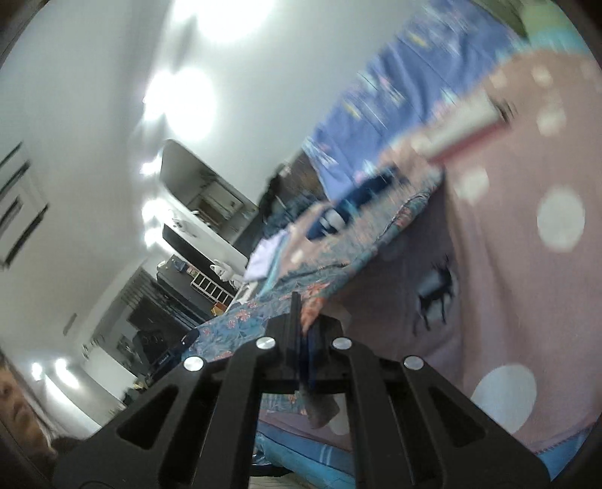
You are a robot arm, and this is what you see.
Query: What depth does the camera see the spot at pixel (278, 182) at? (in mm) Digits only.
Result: 1791
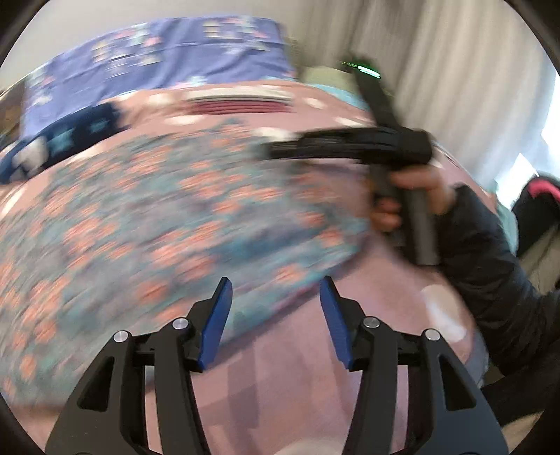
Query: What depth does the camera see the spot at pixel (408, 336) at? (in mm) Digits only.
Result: 70
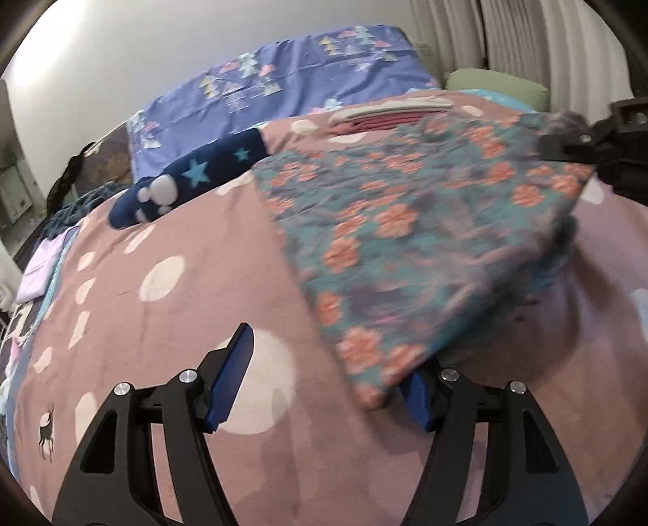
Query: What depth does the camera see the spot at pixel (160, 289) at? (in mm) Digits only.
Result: 225
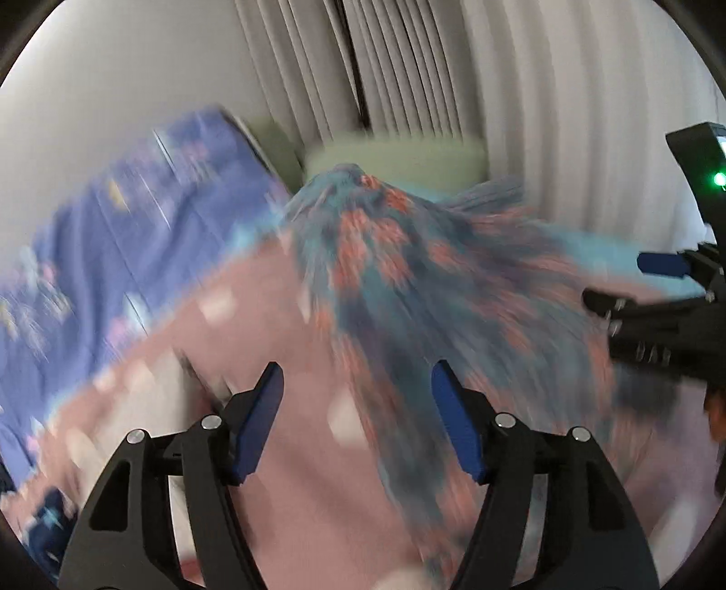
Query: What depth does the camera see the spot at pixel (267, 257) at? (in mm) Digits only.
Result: 483
